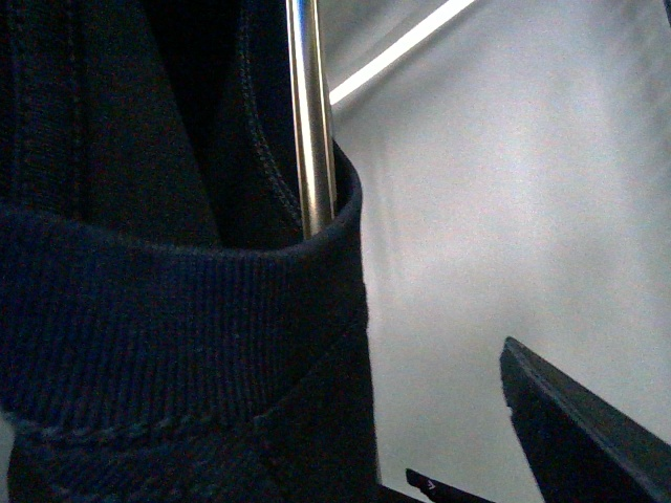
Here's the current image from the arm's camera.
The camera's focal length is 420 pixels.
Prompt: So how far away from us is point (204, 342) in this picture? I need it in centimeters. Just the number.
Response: 6.1

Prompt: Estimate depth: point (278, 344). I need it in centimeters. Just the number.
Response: 6.5

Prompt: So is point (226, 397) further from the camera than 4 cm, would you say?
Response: yes

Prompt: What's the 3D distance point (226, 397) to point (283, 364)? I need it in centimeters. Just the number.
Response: 1.0

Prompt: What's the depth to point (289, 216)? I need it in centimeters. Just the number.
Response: 10.1

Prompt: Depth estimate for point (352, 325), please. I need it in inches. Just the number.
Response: 3.4

